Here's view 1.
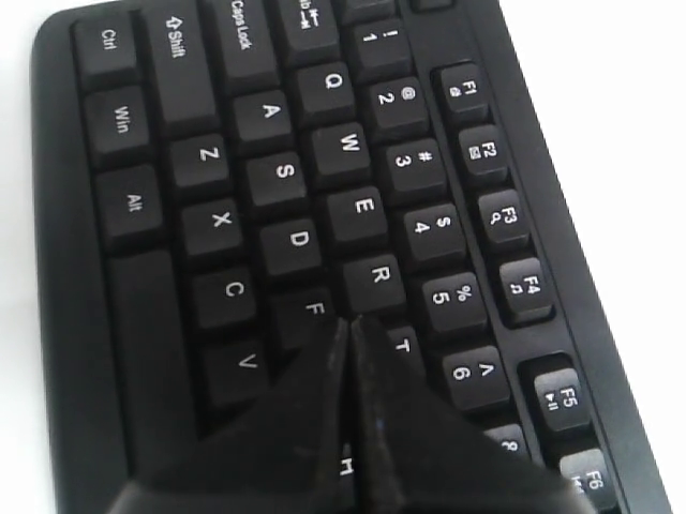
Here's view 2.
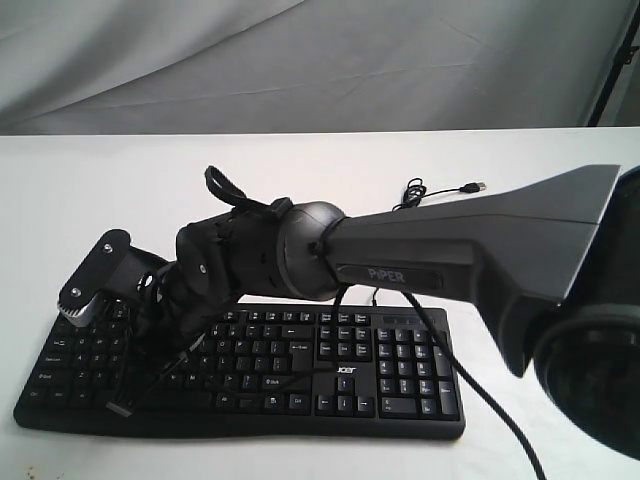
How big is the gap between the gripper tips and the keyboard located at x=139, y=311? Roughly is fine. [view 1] 6 cm.
